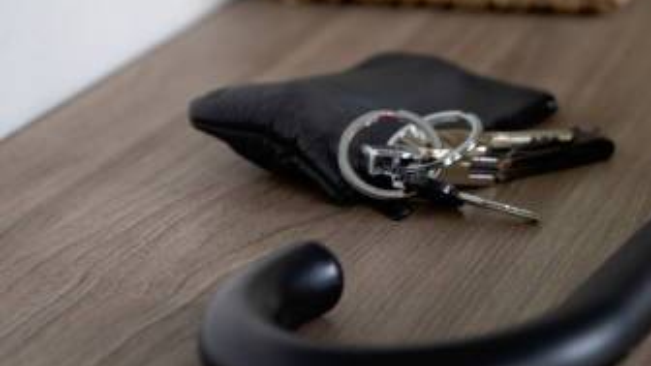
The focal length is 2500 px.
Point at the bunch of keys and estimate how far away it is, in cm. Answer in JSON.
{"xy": [456, 157], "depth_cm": 78.1}
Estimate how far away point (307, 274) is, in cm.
69.4
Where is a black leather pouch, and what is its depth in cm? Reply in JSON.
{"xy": [345, 95], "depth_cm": 81.1}
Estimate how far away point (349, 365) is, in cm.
63.4
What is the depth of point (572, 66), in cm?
93.2
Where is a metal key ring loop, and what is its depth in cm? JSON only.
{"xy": [365, 124], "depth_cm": 77.9}
